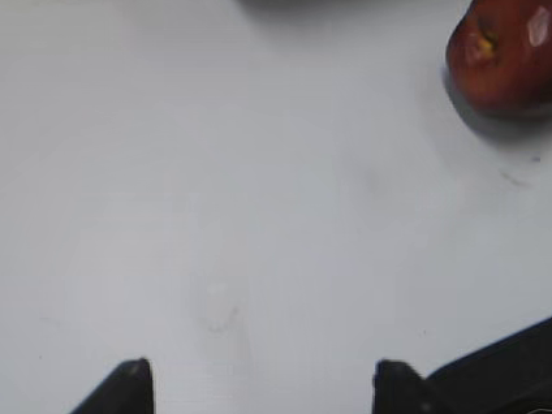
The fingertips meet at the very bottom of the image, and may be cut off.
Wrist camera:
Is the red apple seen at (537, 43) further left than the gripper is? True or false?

false

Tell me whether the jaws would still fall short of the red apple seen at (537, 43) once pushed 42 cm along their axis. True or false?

false

